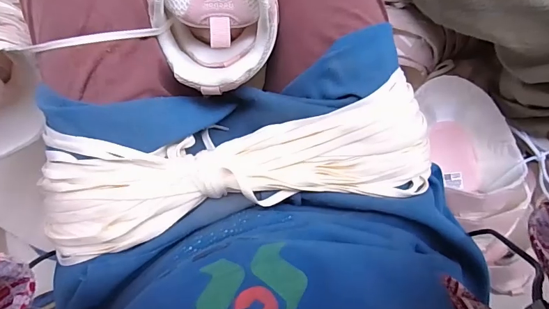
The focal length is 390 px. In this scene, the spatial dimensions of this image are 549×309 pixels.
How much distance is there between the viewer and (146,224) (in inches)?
12.42

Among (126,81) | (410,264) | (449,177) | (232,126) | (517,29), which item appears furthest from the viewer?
(449,177)

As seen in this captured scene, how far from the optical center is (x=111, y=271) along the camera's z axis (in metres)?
0.32

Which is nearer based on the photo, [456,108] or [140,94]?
[140,94]

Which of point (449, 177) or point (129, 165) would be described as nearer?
point (129, 165)

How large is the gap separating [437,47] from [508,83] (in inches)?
4.82

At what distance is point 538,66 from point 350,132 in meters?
0.29

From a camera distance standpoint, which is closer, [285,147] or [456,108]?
[285,147]

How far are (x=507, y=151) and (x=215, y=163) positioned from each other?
18.78 inches

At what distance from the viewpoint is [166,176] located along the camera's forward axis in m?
0.32

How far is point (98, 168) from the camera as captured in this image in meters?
0.31

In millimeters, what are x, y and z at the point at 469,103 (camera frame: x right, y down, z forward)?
(306, -81, 612)

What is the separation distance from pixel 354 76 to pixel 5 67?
36.4 centimetres

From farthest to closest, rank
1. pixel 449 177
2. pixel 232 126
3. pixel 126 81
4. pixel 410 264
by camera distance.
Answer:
pixel 449 177, pixel 232 126, pixel 126 81, pixel 410 264

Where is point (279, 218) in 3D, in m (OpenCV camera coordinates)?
(0.004, 0.055, 0.334)

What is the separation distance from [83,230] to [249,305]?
173 millimetres

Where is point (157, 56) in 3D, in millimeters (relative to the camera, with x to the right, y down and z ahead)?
(-96, -80, 319)

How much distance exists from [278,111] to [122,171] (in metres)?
0.14

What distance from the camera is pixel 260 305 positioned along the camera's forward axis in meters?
0.22

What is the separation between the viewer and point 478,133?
1.995 ft

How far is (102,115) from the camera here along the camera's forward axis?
12.19 inches

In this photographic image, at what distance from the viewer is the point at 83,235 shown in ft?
1.04

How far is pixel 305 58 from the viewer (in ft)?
1.10
